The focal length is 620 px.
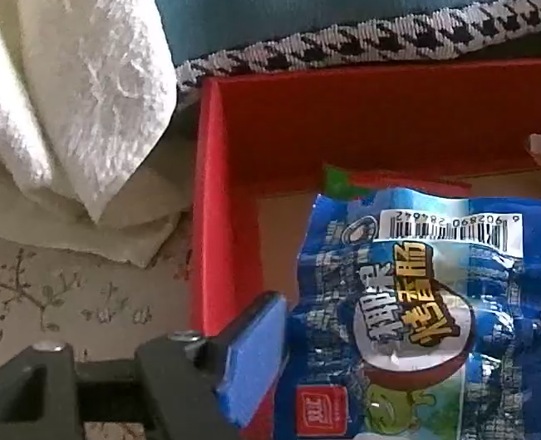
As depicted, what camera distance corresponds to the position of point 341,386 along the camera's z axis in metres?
0.14

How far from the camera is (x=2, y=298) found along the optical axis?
0.29m

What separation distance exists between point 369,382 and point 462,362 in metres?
0.02

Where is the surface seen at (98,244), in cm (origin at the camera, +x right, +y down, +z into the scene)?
(-8.7, 1.3, 30.2)

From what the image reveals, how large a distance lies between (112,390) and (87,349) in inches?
6.97

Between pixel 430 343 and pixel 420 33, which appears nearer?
pixel 430 343

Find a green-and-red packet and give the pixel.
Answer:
(395,180)

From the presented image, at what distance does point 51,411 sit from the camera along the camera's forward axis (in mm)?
82

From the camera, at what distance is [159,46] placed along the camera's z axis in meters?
0.24

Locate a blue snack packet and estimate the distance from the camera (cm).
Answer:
(420, 334), 13.6 cm

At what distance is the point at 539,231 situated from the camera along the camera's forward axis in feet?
0.49

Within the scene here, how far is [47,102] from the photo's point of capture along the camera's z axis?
0.25 m

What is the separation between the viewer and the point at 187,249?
11.97 inches

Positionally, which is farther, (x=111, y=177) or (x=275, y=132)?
(x=275, y=132)

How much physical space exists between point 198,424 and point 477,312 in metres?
0.08

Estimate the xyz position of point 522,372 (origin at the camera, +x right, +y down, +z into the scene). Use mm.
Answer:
(55, 35, 127)

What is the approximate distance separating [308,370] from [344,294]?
0.069 feet

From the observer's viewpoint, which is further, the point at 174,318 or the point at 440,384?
the point at 174,318

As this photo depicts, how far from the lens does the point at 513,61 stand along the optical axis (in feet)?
0.94

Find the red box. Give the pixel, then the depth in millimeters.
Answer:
(278, 126), 305 millimeters
